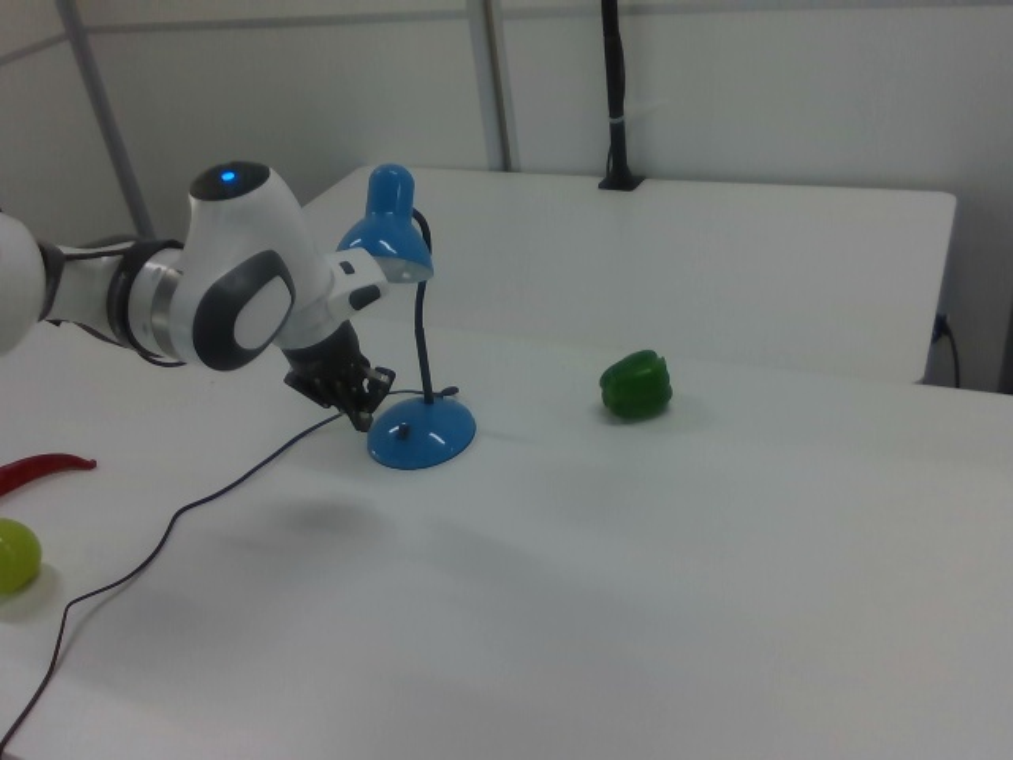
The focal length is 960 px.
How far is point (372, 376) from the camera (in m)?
1.001
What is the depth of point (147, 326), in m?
0.808
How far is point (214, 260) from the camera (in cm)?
79.7
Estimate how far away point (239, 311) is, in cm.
79.4
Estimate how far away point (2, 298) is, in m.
0.602
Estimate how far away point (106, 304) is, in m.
0.824
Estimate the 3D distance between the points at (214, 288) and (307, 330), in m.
0.135
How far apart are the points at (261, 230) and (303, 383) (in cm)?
25.6
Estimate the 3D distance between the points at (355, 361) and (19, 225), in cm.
39.4
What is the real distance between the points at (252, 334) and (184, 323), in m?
0.057
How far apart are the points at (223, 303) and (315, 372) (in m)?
0.188
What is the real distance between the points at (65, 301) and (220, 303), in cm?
12.8
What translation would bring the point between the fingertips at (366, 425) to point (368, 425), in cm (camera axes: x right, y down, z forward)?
0.4, -0.1, -1.5
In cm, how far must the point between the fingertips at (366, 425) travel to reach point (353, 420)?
2.6
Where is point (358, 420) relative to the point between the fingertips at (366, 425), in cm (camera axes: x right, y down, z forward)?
-0.5, -0.6, -2.6
